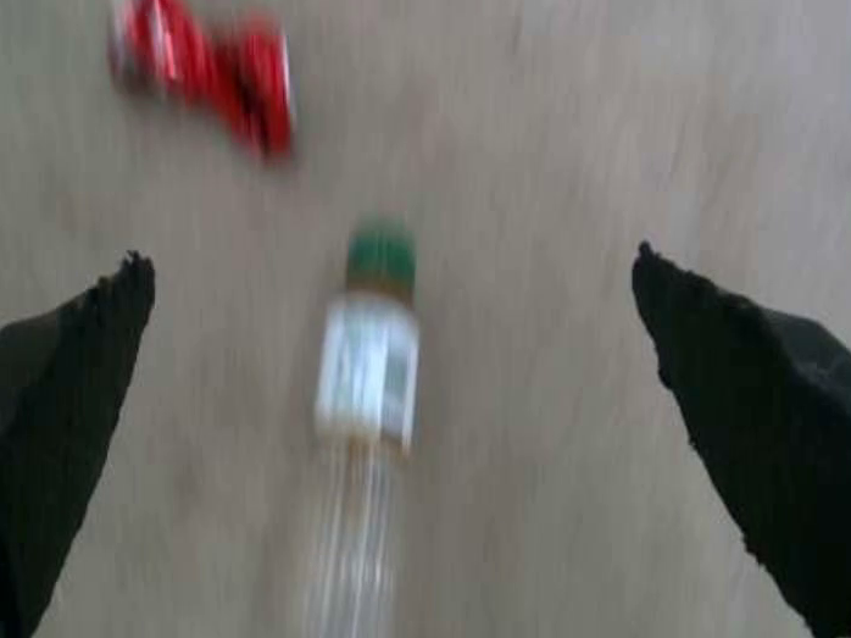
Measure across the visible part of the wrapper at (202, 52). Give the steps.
True size ≈ 11.0 cm
Edge pixels: (113, 4), (291, 99)
Size in the image = √((291 − 113)² + (99 − 4)²) = 202 px
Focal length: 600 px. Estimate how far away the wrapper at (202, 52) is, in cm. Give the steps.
Depth = focal length × true size / size in the image = 600 × 11.0 / 202 = 32.7 cm
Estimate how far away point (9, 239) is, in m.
0.331
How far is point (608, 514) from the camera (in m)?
0.332
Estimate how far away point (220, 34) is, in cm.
37.6
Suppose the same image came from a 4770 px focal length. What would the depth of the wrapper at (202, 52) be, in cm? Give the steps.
Depth = focal length × true size / size in the image = 4770 × 11.0 / 202 = 259.8 cm
